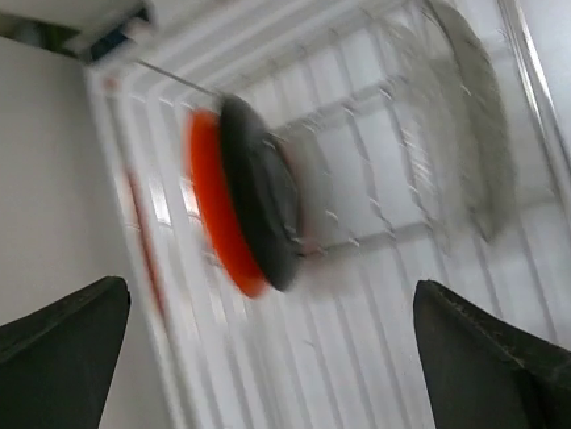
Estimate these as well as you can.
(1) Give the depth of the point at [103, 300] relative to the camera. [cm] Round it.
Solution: Maybe 13 cm.
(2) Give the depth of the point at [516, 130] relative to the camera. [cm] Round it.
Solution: Maybe 36 cm.
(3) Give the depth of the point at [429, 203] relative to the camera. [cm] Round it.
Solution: Maybe 39 cm.
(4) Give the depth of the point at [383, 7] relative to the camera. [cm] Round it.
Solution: Maybe 40 cm.
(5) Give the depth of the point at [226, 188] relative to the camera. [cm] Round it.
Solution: Maybe 33 cm.
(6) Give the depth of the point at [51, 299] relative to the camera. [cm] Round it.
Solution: Maybe 52 cm.
